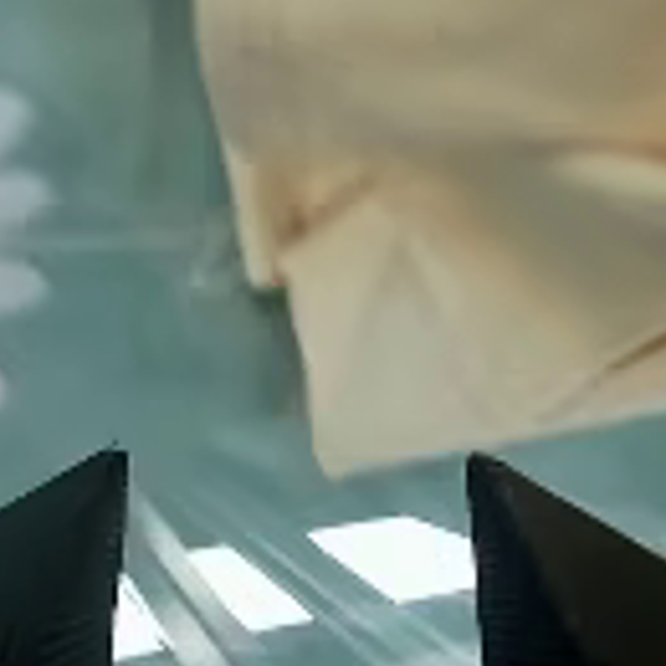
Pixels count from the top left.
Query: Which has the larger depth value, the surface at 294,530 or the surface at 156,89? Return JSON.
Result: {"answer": "surface at 294,530"}
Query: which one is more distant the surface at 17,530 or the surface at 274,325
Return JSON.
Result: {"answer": "surface at 274,325"}
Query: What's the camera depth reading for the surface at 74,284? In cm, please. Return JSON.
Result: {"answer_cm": 27.0}
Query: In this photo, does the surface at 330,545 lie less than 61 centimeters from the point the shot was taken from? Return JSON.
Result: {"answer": true}
